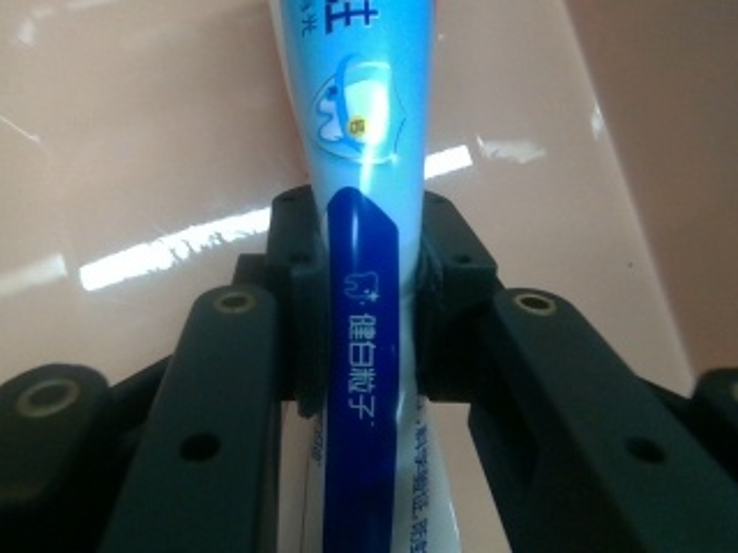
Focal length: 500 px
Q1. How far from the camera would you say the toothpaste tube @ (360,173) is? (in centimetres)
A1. Along the camera's viewing axis, the toothpaste tube @ (360,173) is 9 centimetres out.

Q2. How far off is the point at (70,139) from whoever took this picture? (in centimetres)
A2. From the viewpoint of this photo, the point at (70,139) is 14 centimetres away.

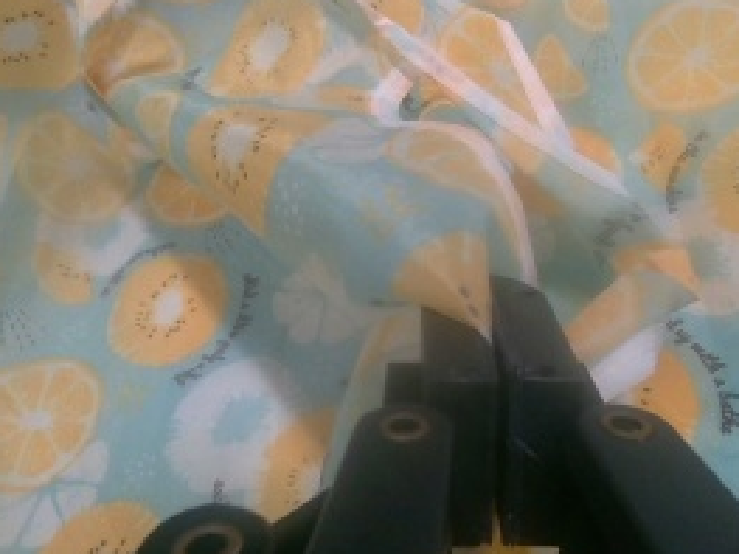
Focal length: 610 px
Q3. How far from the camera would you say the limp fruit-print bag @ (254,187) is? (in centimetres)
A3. Along the camera's viewing axis, the limp fruit-print bag @ (254,187) is 15 centimetres out.

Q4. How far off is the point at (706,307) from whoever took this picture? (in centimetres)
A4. From the viewpoint of this photo, the point at (706,307) is 18 centimetres away.

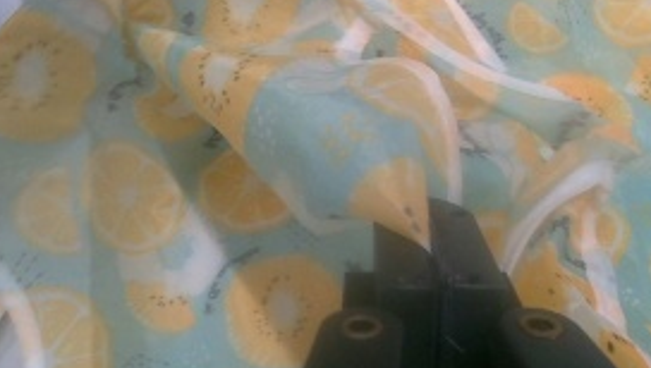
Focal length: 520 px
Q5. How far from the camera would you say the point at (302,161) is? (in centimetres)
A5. Along the camera's viewing axis, the point at (302,161) is 14 centimetres out.

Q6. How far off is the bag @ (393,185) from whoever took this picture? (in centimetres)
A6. From the viewpoint of this photo, the bag @ (393,185) is 11 centimetres away.

